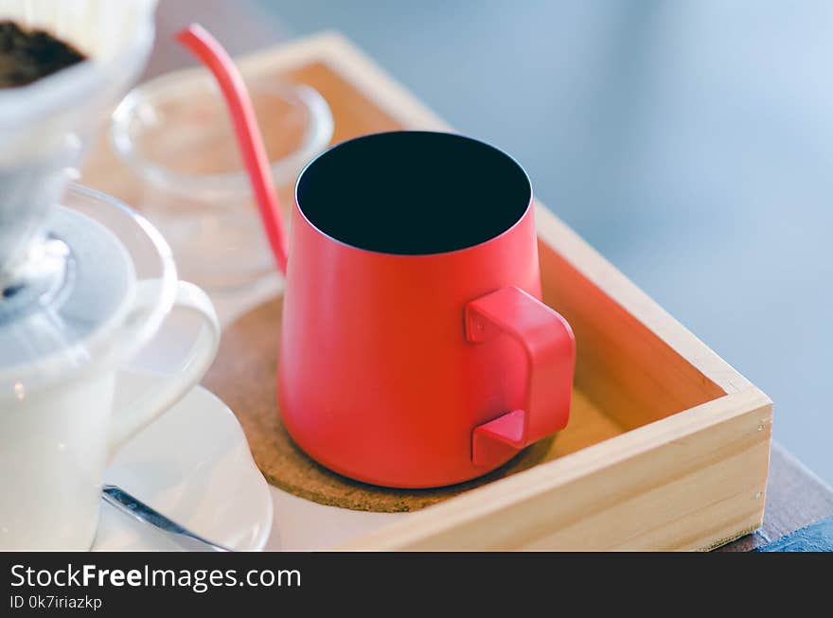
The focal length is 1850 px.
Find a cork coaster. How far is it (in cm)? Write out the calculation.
Position in the image: (274, 444)
Opposite edges: (212, 367), (439, 501)
Size in pixels = √((439 − 212)² + (501 − 367)²) = 264 px
True size ≈ 8.3 cm
Distance from the camera = focal length × true size / size in pixels = 1850 × 8.3 / 264 = 58.2 cm
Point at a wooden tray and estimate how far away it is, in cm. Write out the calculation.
Position in the image: (627, 384)
Opposite edges: (286, 48), (717, 545)
Size in pixels = √((717 − 286)² + (545 − 48)²) = 658 px
True size ≈ 19.2 cm
Distance from the camera = focal length × true size / size in pixels = 1850 × 19.2 / 658 = 54.0 cm
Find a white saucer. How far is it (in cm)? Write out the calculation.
Position in the image: (187, 476)
Opposite edges: (115, 406), (261, 548)
Size in pixels = √((261 − 115)² + (548 − 406)²) = 204 px
True size ≈ 6.0 cm
Distance from the camera = focal length × true size / size in pixels = 1850 × 6.0 / 204 = 54.4 cm
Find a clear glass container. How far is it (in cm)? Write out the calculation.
Position in the image: (213, 167)
Opposite edges: (209, 288), (211, 78)
Size in pixels = √((211 − 209)² + (288 − 78)²) = 210 px
True size ≈ 8.0 cm
Distance from the camera = focal length × true size / size in pixels = 1850 × 8.0 / 210 = 70.5 cm
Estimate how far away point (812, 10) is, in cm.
93.6
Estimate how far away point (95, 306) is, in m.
0.475
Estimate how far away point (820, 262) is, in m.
0.720
